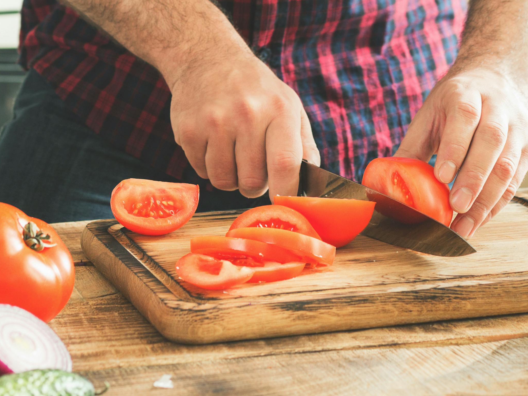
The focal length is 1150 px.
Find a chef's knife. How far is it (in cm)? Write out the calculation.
Pixel: (381, 222)
Endpoints: (299, 173), (468, 254)
Size in pixels = sqrt((468 - 299)^2 + (254 - 173)^2) = 187 px
Real size: about 16.8 cm
Depth = focal length * real size / size in pixels = 1150 * 16.8 / 187 = 103.3 cm
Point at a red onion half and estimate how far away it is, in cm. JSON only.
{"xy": [13, 343], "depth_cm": 72.3}
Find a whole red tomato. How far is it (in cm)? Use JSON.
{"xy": [9, 264], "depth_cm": 81.9}
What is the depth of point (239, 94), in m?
1.055
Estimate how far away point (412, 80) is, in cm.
141.3
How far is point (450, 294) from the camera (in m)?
0.885
